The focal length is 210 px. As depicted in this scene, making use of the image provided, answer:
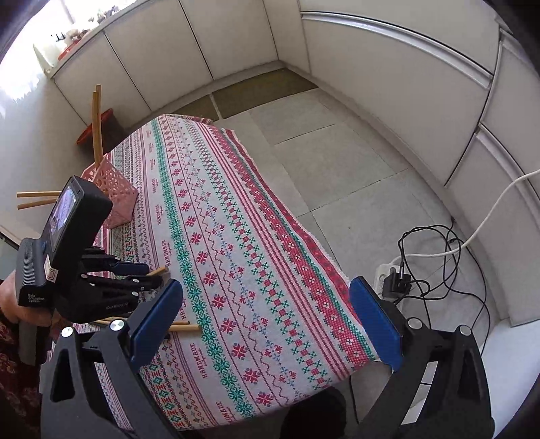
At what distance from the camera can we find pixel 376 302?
0.262 ft

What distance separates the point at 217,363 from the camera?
0.176 metres

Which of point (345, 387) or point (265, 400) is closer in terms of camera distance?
point (265, 400)

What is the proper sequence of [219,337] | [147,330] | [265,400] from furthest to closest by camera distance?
[219,337], [265,400], [147,330]

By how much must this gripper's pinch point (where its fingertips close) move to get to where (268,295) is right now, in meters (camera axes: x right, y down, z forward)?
(0.001, 0.036, 0.070)

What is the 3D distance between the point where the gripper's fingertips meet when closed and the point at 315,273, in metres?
0.095

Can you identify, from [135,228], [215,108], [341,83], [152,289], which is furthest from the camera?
[215,108]

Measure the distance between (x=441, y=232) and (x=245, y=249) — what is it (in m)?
0.530

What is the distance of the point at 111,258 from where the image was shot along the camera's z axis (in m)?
0.201

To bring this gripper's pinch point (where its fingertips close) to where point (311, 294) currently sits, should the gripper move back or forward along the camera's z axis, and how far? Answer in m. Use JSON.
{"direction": "forward", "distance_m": 0.063}

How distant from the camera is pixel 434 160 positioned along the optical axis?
1.268 feet

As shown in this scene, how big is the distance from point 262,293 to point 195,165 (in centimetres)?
23.7

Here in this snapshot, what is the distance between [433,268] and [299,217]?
1.252 ft

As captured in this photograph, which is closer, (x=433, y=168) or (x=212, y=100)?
(x=433, y=168)

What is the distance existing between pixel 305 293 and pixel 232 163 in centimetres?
21.7

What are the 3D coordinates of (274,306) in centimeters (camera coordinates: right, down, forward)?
(0.7, 8.1, 19.3)

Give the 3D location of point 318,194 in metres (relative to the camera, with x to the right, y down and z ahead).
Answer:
(0.143, -0.081, 0.560)

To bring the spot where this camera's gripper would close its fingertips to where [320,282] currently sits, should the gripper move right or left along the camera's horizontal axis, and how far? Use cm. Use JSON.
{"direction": "right", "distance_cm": 5.4}

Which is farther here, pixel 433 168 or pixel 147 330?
pixel 433 168

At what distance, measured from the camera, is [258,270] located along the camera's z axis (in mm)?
215

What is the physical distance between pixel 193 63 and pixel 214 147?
94.8 cm

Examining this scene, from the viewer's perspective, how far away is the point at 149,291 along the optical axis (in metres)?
0.232

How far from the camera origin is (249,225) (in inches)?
9.56

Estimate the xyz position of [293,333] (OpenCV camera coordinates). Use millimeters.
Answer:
(26, 103, 176)

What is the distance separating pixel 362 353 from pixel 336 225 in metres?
0.382

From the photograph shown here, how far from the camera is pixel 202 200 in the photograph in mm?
282

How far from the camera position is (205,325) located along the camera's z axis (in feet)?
0.655
